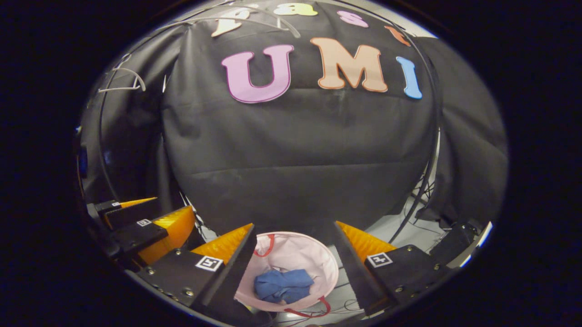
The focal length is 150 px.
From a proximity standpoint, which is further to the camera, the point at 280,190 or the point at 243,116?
the point at 280,190

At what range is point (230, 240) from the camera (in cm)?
10.1

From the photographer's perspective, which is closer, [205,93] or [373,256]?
[373,256]

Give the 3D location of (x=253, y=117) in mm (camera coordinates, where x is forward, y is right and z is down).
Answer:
(496, -142, -205)

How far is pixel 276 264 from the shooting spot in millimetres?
423

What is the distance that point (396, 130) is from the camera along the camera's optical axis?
1.766 ft

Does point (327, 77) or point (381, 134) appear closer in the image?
point (327, 77)

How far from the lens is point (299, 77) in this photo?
444mm

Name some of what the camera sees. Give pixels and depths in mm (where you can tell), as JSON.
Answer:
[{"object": "blue clothes", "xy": [283, 284]}, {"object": "pink laundry hamper", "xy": [318, 259], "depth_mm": 383}]

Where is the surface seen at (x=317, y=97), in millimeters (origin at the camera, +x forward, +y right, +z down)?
(478, 93, -292)

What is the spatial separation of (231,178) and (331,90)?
55.1 cm

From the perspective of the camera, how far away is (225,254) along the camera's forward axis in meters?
0.079

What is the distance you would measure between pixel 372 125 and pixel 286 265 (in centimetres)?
71.0

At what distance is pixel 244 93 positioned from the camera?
1.521 feet

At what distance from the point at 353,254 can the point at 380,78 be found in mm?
714

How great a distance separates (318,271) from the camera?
0.357 metres

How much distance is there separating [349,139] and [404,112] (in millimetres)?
368

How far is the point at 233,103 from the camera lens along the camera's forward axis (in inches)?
18.68
